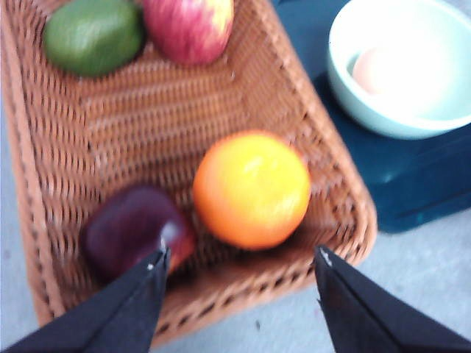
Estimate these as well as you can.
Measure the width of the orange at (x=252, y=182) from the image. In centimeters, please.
7.3
